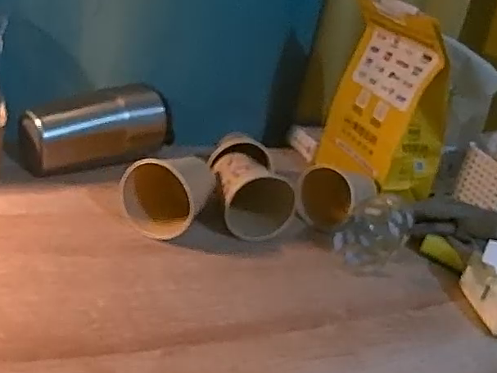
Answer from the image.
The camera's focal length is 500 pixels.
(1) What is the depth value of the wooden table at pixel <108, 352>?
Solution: 0.337 m
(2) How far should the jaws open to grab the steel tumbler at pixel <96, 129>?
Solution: 0.081 m
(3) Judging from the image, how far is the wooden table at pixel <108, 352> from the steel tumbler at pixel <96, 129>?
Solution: 0.269 m
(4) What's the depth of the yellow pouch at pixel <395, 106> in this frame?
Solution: 0.541 m
